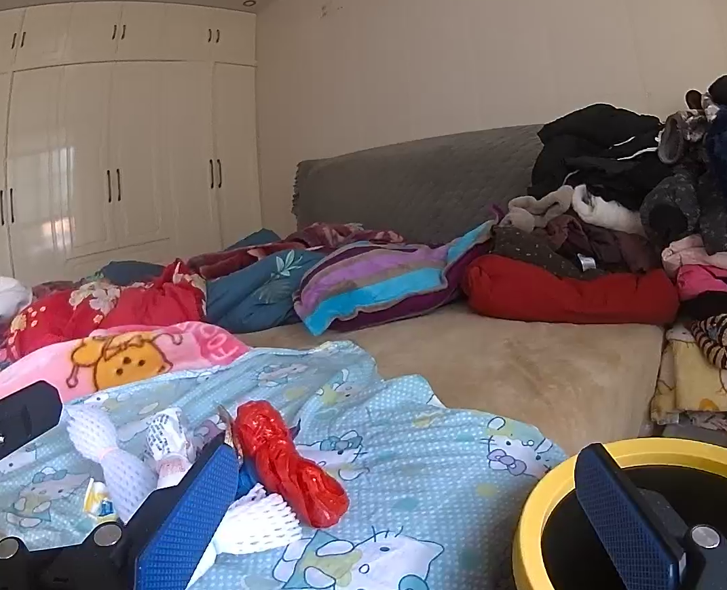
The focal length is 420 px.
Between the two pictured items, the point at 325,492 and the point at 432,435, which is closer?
the point at 325,492

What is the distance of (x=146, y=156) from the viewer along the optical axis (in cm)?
256.4

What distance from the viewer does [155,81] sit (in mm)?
2505

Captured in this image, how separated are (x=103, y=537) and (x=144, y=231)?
3013mm

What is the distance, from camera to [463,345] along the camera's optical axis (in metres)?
0.768

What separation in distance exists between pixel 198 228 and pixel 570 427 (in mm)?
2969

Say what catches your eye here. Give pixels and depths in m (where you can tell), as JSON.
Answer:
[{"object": "red bag", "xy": [288, 470], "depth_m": 0.304}, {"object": "nets", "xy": [112, 470]}, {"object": "beige mattress", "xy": [511, 376], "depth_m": 0.595}]

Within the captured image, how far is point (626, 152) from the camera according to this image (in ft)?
2.945

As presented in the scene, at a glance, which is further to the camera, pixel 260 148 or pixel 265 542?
pixel 260 148

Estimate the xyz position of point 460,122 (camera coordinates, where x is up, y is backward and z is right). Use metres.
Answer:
(0.871, -1.916, 0.462)

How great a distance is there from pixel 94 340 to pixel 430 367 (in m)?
0.612

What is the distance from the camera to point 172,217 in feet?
9.096

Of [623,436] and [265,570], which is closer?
[265,570]

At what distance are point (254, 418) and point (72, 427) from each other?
0.211 meters

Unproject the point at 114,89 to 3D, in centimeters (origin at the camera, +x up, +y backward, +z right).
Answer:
(147.5, -229.9, -178.6)

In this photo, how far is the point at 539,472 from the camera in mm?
377

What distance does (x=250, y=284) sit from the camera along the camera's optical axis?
1.077 m

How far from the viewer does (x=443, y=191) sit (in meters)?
1.788
